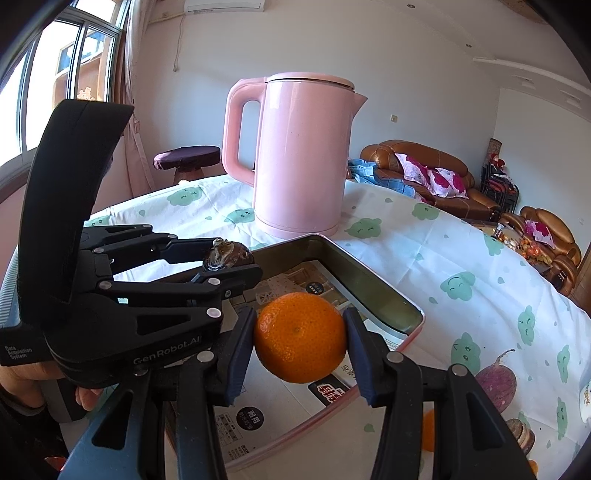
Work out how far the metal tray at [384, 295] is from the camera's viewpoint. Roughly is fine. Reply in plain English.
From where the picture was taken, the metal tray at [384, 295] is about 20 centimeters away.
depth from camera for the point at [233, 226]
Roughly is fine. Reply in plain English.
The distance between the lens and the point at [233, 226] is 33 centimeters.
depth from camera for the point at [181, 320]
Roughly is fine. Reply in plain English.
Along the camera's viewing axis, the point at [181, 320] is 9 centimeters out.
Where along the depth axis is the point at [332, 170], counting from the camera? Roughly is fine. Reply in plain English.
From where the picture was taken, the point at [332, 170] is about 28 centimeters away.
Please tell me the depth of the point at [352, 73] as seen from the camera. Roughly is fine. Reply in plain English.
The camera's distance to the point at [352, 73] comes out to 187 centimeters.
How far does the camera sit from the point at [427, 258]? Roughly is fine. Reply in plain English.
The camera sees the point at [427, 258] at a depth of 30 centimeters.
